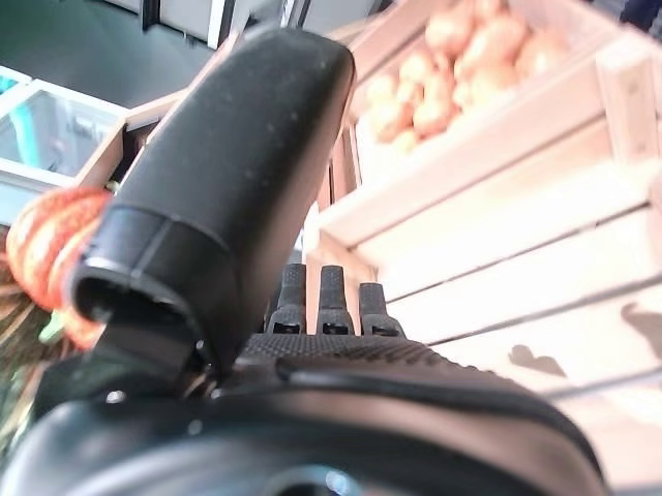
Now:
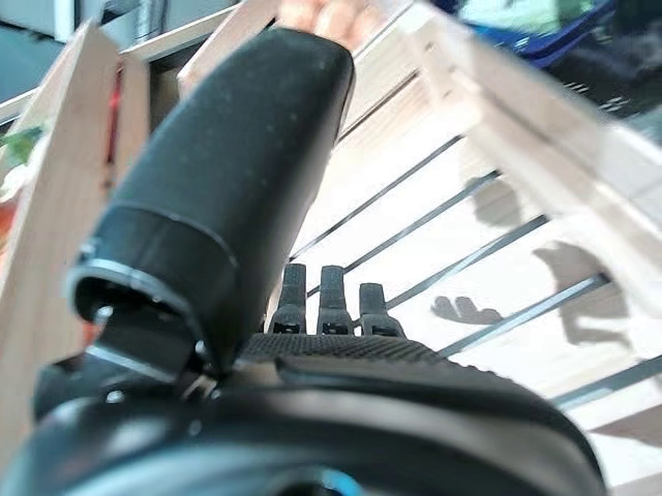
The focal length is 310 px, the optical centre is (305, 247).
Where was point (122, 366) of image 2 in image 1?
moved
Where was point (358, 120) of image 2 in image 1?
[508, 162]
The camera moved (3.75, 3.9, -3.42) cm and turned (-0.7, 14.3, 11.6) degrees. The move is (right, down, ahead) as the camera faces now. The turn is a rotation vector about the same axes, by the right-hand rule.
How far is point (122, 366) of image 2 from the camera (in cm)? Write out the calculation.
Match in image 1: it moved, so can't triangulate
Estimated depth ~ 5.2 cm
